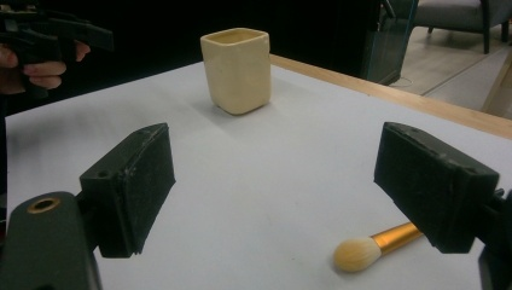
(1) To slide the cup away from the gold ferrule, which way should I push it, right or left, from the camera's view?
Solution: left
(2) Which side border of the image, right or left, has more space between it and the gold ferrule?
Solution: left
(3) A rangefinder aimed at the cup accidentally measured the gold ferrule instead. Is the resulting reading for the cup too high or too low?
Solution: too low
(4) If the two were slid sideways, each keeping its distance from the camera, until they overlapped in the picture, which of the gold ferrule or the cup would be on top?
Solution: the gold ferrule
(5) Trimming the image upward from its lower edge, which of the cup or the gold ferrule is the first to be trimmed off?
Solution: the gold ferrule
